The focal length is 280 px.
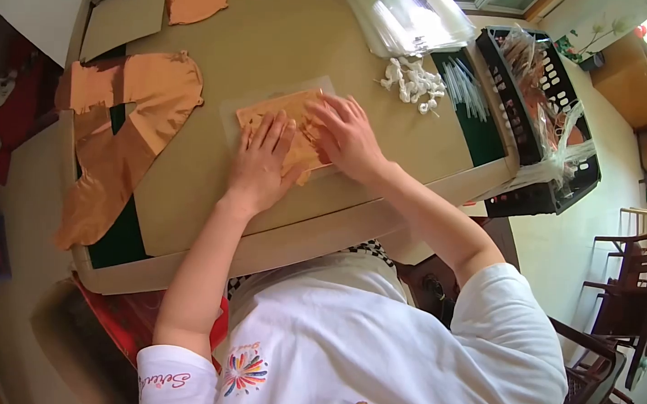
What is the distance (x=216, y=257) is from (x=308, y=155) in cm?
21.1

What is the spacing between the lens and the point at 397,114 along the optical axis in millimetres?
463

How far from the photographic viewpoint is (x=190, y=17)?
412 mm

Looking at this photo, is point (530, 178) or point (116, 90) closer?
point (116, 90)

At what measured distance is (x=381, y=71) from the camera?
452 millimetres

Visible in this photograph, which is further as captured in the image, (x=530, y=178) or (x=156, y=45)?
(x=530, y=178)

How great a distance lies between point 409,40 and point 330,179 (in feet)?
1.026

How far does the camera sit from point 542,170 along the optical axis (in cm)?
44.7

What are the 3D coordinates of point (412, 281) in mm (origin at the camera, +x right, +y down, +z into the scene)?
(278, 251, 820)

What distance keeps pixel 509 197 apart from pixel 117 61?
96.2 centimetres

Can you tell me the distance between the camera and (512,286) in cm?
24.0

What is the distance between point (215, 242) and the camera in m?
0.337

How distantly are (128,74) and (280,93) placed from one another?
306 mm

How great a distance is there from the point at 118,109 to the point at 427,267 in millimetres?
916

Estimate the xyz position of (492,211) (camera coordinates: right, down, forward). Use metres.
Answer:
(0.471, 0.034, 0.678)

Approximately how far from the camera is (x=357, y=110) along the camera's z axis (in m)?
0.396

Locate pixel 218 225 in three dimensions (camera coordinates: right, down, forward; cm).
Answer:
(-13.9, 3.2, 35.1)

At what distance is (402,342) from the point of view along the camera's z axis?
258 millimetres

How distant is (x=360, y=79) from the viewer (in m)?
0.444

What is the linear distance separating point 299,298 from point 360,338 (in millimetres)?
132
